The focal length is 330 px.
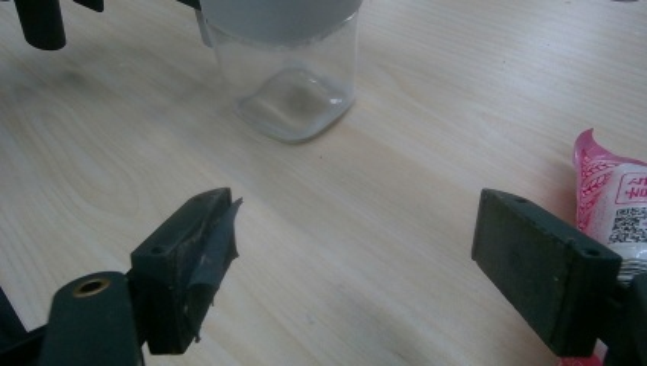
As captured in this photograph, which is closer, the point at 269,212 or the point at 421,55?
the point at 269,212

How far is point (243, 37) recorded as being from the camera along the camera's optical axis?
160 mm

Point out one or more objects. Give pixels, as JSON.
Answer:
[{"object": "container", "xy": [295, 75]}, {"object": "pink printed bag", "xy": [611, 199]}]

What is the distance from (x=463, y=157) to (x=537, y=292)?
0.444 feet

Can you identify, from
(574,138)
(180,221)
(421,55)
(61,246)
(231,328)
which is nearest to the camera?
(180,221)

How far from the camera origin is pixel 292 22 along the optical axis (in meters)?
0.148

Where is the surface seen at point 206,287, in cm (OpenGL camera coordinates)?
(-2.6, -2.3, -7.3)

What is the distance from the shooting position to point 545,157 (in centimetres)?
19.9

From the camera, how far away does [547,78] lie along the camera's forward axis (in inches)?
9.69

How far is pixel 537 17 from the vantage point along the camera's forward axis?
0.991 feet

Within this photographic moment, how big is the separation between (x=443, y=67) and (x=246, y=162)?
0.169m

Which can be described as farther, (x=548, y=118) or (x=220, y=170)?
(x=548, y=118)

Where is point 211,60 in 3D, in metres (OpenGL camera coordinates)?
(-0.091, 0.100, -0.269)

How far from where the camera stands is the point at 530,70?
9.95 inches

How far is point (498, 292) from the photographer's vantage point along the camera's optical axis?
0.493 ft

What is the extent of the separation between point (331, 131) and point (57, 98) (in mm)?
205

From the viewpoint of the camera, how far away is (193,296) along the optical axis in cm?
7.0
